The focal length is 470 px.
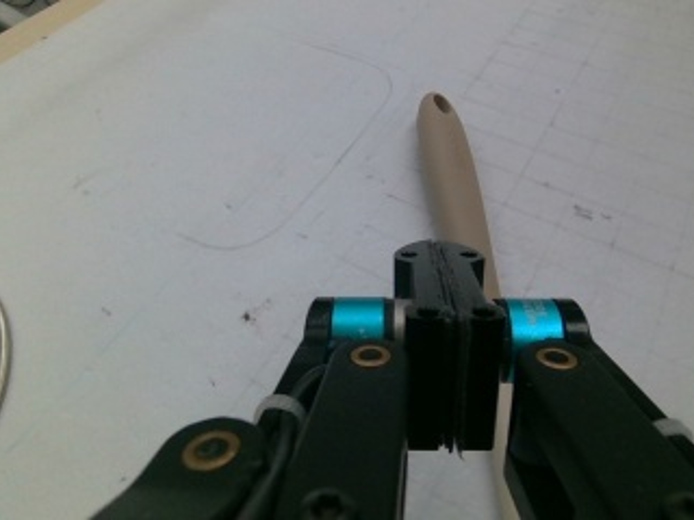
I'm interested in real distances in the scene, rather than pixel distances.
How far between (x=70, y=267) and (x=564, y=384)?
20.7 centimetres

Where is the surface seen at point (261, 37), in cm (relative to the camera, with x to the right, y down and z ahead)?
(-5.2, -13.7, 29.4)

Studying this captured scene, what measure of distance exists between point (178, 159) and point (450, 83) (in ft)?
0.48

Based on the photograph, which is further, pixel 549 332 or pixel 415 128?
pixel 415 128

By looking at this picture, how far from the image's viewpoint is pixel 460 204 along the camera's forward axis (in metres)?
0.19

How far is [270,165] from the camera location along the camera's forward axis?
0.23 meters

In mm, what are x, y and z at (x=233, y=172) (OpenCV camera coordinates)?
(-54, -42, 230)

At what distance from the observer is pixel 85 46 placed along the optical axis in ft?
1.00

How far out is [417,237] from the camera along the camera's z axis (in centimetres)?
19.7

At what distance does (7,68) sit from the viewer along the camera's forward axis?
0.30 meters

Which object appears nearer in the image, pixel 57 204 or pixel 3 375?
pixel 3 375

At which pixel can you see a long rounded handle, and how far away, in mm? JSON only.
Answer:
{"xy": [452, 172], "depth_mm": 200}

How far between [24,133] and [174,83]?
8.0 centimetres

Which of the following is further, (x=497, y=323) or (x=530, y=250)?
(x=530, y=250)

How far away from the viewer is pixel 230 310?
187mm

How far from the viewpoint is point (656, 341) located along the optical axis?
0.16 meters

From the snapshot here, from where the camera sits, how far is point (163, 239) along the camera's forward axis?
21.1 cm

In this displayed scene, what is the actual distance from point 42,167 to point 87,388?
129mm
